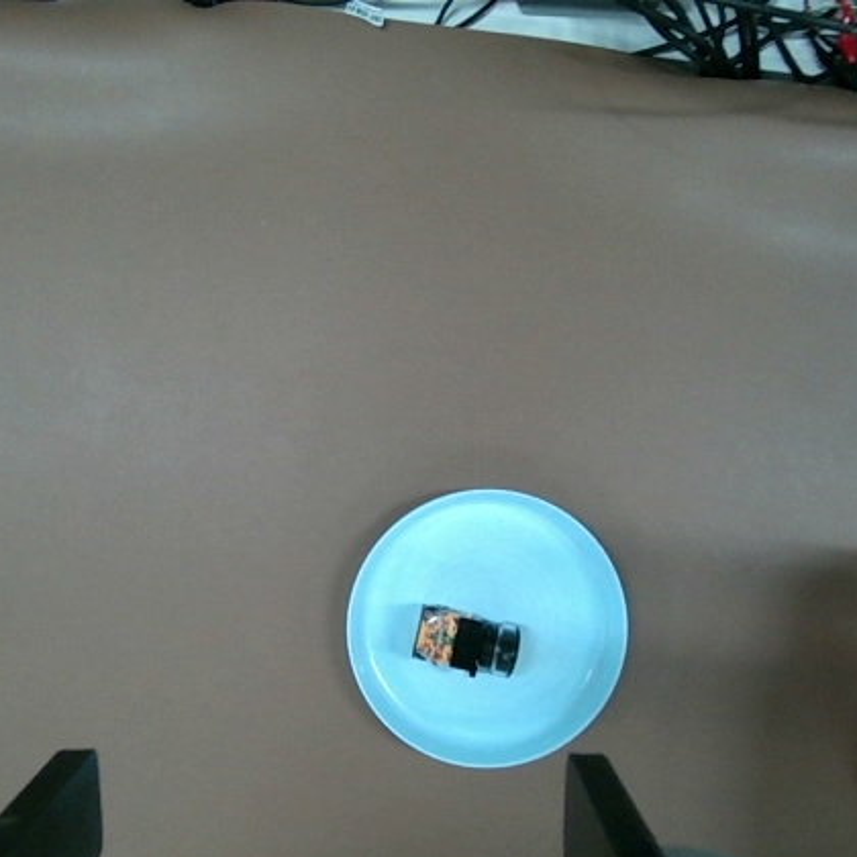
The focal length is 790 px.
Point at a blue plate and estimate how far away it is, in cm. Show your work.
Position in the image: (500, 556)
Opposite edges: (347, 628), (627, 628)
Size in the image = 627 - 347 = 280 px
Actual size ≈ 18.8 cm
Depth = focal length × actual size / size in the image = 790 × 18.8 / 280 = 53.0 cm
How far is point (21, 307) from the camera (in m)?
0.54
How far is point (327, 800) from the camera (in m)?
0.55
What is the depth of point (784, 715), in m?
0.55
